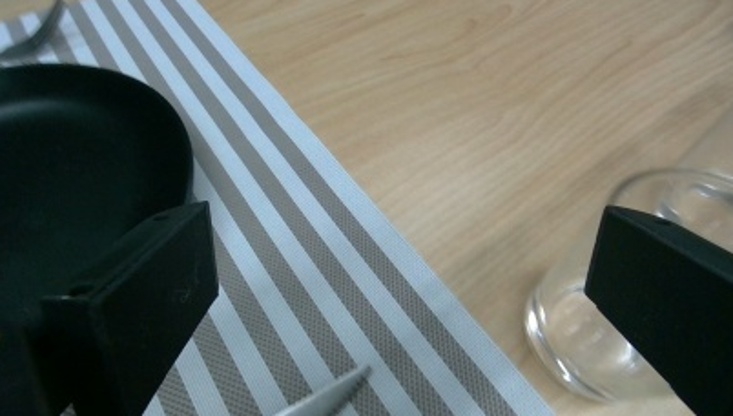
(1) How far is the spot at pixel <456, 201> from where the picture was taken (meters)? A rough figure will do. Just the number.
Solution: 0.24
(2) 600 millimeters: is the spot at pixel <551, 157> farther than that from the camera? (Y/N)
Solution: N.
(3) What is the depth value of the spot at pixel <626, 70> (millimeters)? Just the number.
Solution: 309
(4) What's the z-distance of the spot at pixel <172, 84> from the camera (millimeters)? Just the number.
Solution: 283
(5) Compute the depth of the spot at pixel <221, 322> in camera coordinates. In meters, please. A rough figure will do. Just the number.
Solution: 0.19
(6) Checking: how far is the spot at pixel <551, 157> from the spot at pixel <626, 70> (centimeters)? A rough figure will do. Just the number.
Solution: 12
